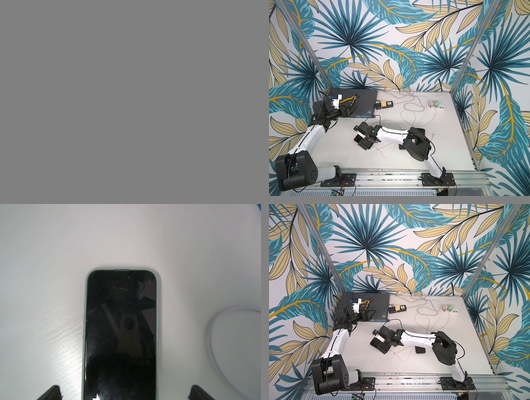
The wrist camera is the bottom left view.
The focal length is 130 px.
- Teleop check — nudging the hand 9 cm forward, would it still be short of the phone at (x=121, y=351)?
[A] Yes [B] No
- B
